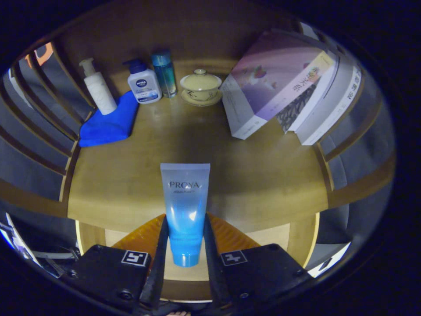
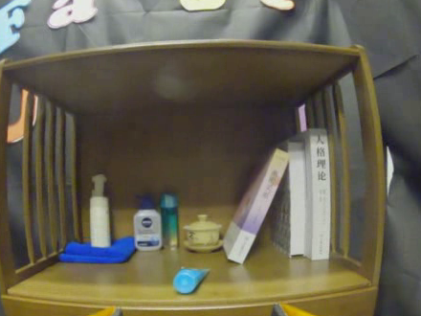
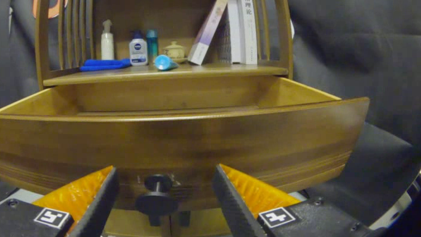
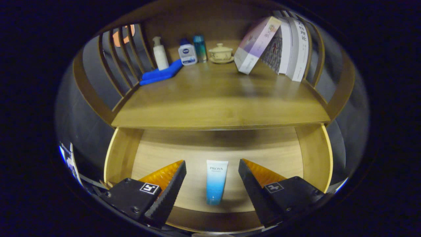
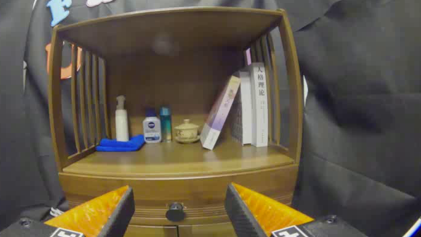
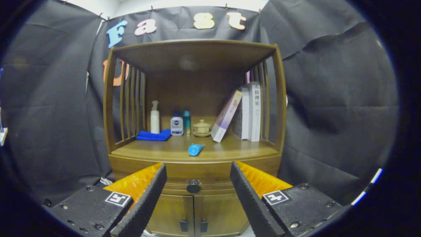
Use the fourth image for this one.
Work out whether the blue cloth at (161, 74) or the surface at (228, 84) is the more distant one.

The blue cloth at (161, 74).

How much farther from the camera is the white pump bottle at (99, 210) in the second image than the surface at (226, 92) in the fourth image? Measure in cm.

45.0 centimetres.

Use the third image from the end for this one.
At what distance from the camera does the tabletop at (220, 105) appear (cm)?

16.7 centimetres.

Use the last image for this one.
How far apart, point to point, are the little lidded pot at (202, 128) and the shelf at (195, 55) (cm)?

34.5 centimetres.

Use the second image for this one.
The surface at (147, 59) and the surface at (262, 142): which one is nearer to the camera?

The surface at (147, 59).

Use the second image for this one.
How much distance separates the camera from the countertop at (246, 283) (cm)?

41.0 centimetres.

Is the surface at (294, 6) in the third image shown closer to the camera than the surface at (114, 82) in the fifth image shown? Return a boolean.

False

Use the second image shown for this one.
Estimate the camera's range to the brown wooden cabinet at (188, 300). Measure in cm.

35.0 centimetres.

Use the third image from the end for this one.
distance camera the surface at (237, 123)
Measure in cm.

14.1 centimetres.

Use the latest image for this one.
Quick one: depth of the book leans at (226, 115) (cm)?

49.6 centimetres.

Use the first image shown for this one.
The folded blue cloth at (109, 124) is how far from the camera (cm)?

22.0 centimetres.

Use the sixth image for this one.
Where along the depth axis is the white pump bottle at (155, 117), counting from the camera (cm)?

60.1 centimetres.

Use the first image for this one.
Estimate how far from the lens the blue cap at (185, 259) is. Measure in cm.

11.3 centimetres.

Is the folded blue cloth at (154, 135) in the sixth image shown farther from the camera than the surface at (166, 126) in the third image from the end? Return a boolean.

True

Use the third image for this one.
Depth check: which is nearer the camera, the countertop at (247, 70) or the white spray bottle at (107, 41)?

The countertop.

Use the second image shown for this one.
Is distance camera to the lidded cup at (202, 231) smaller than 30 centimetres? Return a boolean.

False

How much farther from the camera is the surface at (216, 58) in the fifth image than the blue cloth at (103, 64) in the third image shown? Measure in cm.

21.9 centimetres.

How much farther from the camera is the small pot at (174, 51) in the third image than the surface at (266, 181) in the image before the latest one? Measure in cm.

18.0 centimetres.

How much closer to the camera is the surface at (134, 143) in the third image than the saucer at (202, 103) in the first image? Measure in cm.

11.9 centimetres.

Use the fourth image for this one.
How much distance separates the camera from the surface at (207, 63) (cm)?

31.9 centimetres.

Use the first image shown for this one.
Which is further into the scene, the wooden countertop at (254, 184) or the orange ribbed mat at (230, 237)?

The wooden countertop.

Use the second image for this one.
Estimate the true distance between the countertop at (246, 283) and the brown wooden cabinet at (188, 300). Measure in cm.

10.0 centimetres.

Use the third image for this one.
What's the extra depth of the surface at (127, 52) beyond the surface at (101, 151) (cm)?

45.5 centimetres.

